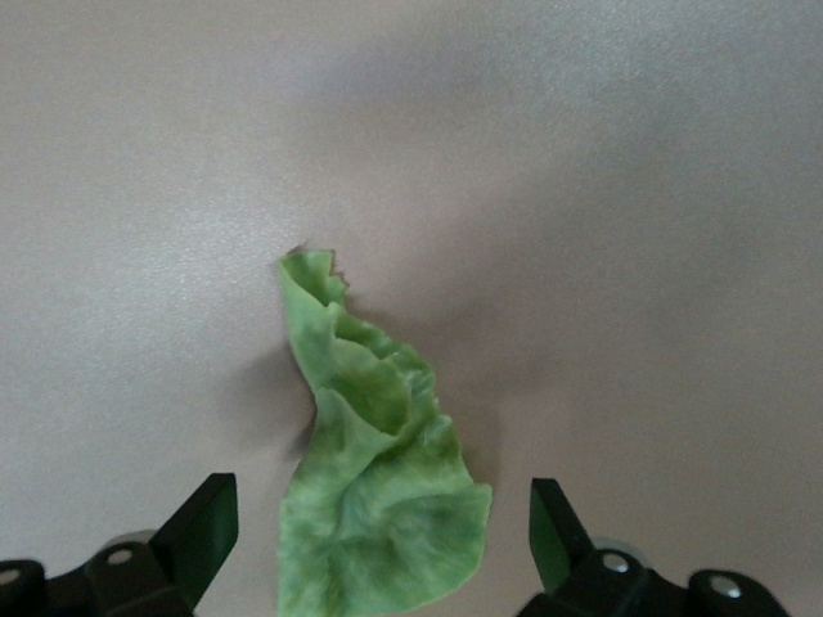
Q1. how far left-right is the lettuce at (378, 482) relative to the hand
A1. 0.2 centimeters left

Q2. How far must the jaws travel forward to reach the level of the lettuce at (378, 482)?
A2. 0.5 centimeters

